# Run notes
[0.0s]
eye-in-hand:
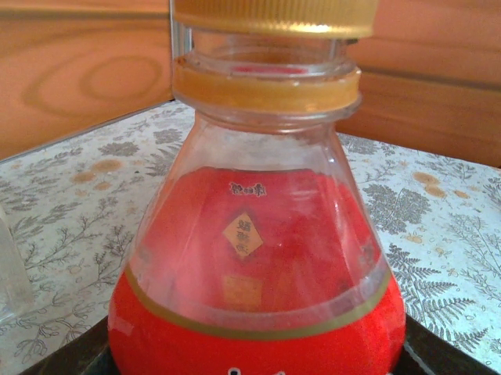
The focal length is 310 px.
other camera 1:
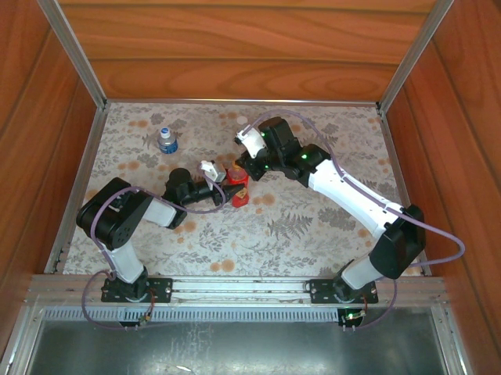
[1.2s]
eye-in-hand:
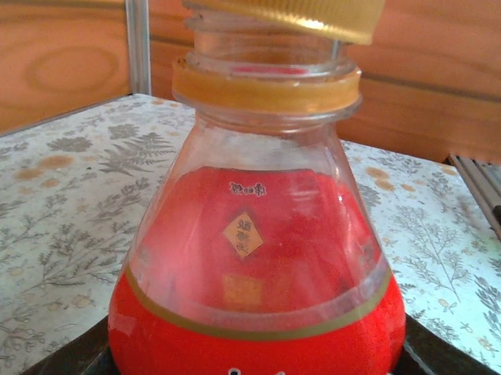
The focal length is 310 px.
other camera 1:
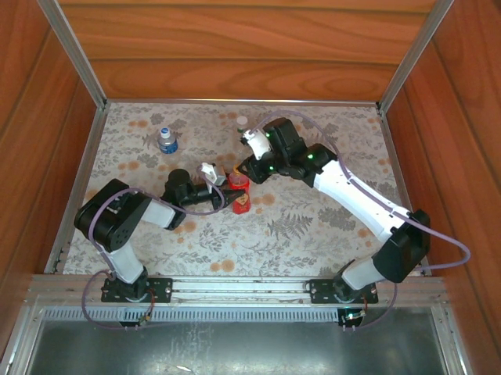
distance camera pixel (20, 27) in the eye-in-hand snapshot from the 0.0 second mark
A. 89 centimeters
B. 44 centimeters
B. 44 centimeters
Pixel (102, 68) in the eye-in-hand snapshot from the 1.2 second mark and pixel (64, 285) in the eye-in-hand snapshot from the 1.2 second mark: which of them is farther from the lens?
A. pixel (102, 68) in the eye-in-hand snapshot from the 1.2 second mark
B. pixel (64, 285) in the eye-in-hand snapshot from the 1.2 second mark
A. pixel (102, 68) in the eye-in-hand snapshot from the 1.2 second mark
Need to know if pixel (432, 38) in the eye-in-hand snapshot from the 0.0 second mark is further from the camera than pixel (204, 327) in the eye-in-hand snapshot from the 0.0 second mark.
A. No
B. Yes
B. Yes
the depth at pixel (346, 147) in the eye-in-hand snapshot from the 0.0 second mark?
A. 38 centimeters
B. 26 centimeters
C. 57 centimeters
C. 57 centimeters
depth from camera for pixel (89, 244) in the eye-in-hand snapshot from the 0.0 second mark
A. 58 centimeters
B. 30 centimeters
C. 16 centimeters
B. 30 centimeters
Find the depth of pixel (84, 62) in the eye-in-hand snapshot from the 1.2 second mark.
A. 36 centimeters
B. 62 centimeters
B. 62 centimeters
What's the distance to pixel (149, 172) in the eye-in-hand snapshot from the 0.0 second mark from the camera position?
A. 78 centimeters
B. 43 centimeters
B. 43 centimeters
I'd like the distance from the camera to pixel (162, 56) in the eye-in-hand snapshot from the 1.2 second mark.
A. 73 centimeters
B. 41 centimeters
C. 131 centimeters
A. 73 centimeters
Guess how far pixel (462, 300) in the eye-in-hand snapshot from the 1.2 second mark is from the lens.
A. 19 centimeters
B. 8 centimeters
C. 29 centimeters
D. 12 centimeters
C. 29 centimeters
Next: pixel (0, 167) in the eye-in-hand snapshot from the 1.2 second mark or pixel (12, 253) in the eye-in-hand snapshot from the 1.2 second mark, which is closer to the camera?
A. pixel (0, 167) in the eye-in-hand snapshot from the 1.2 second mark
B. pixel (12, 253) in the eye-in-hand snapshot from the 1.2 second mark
B. pixel (12, 253) in the eye-in-hand snapshot from the 1.2 second mark
